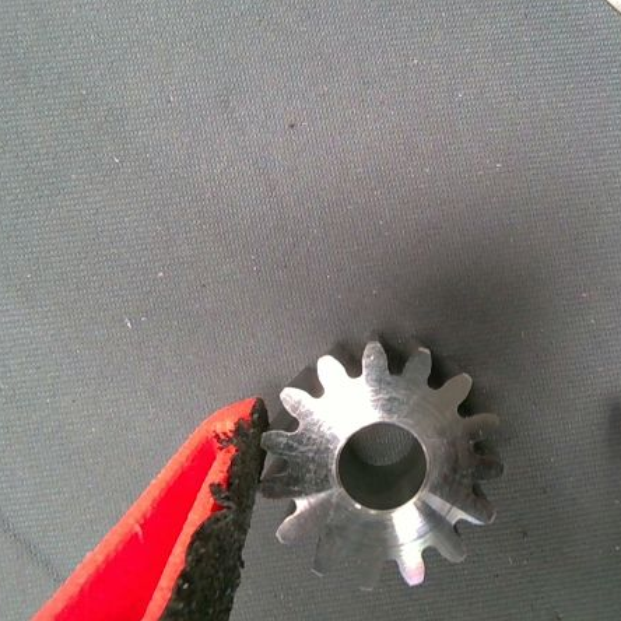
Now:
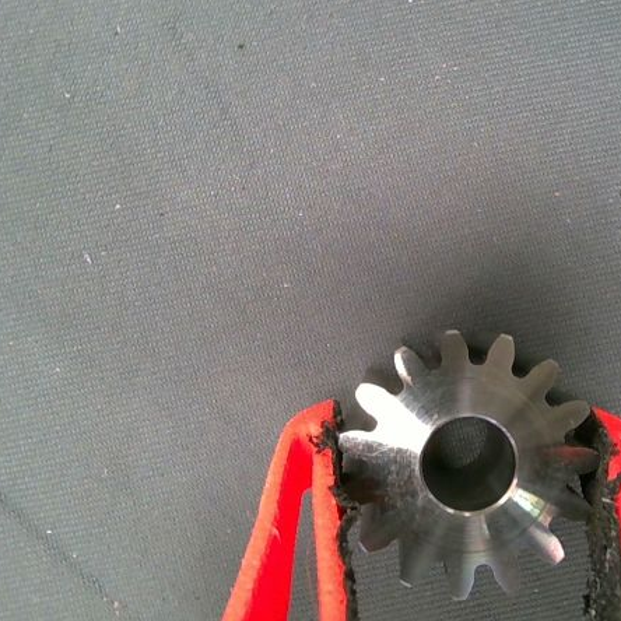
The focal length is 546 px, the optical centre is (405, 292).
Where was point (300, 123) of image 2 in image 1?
[344, 207]
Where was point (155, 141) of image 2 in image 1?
[202, 213]
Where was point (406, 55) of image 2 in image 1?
[452, 148]
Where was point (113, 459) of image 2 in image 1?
hidden
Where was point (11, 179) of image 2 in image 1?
[57, 239]
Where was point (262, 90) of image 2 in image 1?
[310, 170]
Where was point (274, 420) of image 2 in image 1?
hidden
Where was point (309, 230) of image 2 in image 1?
[347, 311]
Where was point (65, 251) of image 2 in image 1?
[106, 313]
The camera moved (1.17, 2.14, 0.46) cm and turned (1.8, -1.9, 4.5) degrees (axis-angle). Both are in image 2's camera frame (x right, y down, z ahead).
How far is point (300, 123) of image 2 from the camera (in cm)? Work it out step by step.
Same point in image 1: (344, 207)
Lens distortion: small
Without the rotation = (344, 207) rotated by (-1.8, 1.9, -4.5) degrees = (357, 229)
Parallax in y = 229 - 123 = 106 px
Pixels from centre = 229 - 292 = -63 px
Depth = (focal length * move down - pixels from centre * move ahead) / parallax = (546 * 2.14 - (-63) * 0.46) / 106 = (1168.44 - (-28.98)) / 106 = 1197.42 / 106 = 11.3 cm
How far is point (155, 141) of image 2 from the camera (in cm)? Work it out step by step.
Same point in image 1: (202, 213)
Lens distortion: small
Without the rotation = (202, 213) rotated by (-1.8, 1.9, -4.5) degrees = (218, 246)
Parallax in y = 246 - 141 = 105 px
Pixels from centre = 246 - 292 = -46 px
Depth = (focal length * move down - pixels from centre * move ahead) / parallax = (546 * 2.14 - (-46) * 0.46) / 105 = (1168.44 - (-21.16)) / 105 = 1189.6 / 105 = 11.3 cm
